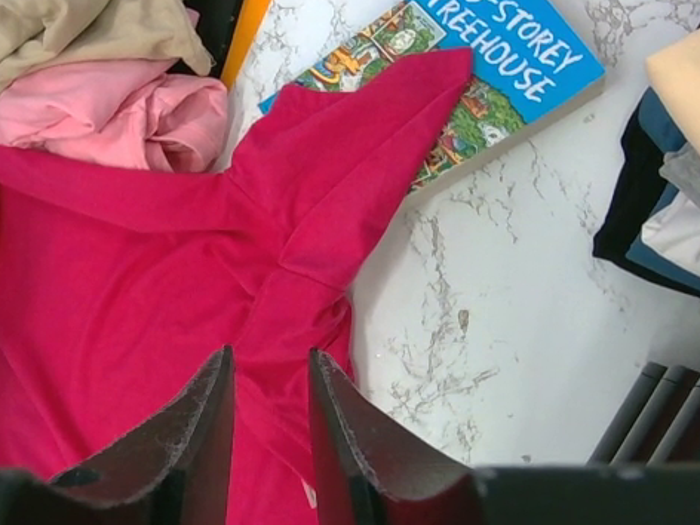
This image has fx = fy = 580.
Give me the fingertip distance to the blue illustrated book located at 536,68. [cm] Just the number.
31.2
By how much should the gripper move forward to bring its tips level with the red cloth located at 88,284? [cm] Just the number.
25.5
Left of the end effector or right of it, where's the red cloth located at 88,284?
left
